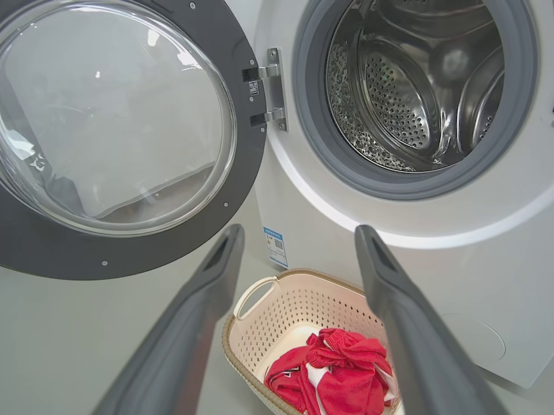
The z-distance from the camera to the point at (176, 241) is 43.9 centimetres.
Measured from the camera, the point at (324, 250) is 55.4 centimetres away.
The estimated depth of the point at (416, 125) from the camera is 67.1 centimetres.
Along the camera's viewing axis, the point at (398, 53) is 62.1 centimetres out.
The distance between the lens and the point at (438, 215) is 38.6 centimetres.
